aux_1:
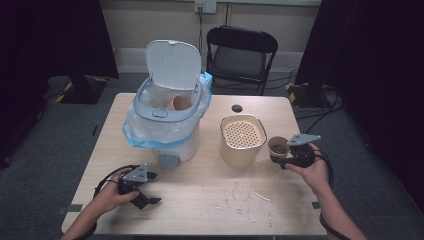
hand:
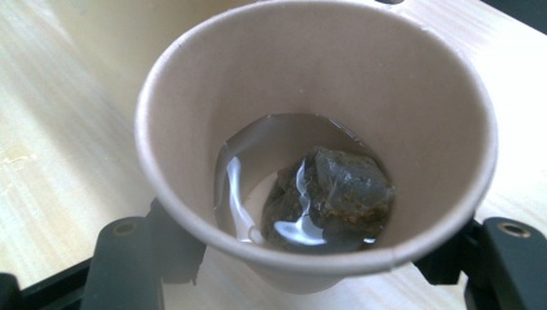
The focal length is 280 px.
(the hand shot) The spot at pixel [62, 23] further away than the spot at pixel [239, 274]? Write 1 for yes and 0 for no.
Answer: 1
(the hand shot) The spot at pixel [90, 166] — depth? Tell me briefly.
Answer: 16.7 cm.
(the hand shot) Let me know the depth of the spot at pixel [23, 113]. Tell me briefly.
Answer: About 18.0 cm.
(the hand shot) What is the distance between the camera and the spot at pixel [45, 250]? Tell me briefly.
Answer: Roughly 14.2 cm.
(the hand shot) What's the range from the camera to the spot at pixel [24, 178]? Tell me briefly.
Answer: Around 15.9 cm.
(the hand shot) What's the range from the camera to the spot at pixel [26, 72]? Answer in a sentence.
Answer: It's about 19.6 cm away.
